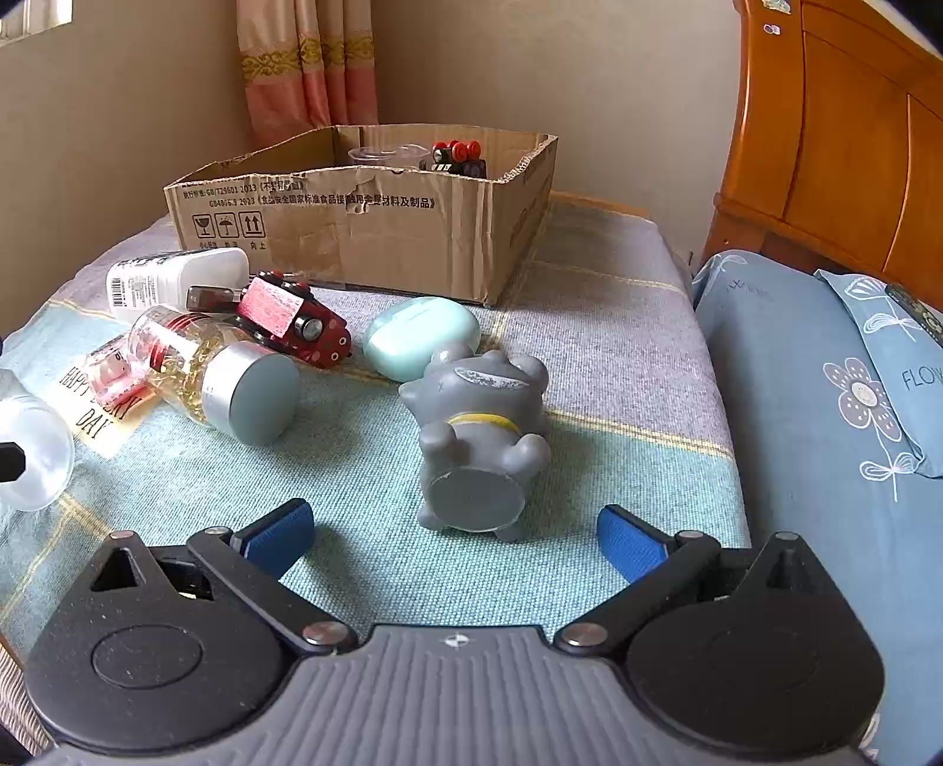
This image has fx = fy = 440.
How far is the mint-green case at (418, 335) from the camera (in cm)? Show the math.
True span: about 5.7 cm
Endpoints: (366, 359), (472, 312)
Span in pixels = sqrt((472 - 366)^2 + (359 - 312)^2) = 116 px
Depth = focal length * true span / span in pixels = 440 * 5.7 / 116 = 21.6 cm
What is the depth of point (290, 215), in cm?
23.8
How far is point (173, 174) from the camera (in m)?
0.575
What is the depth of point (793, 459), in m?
0.313
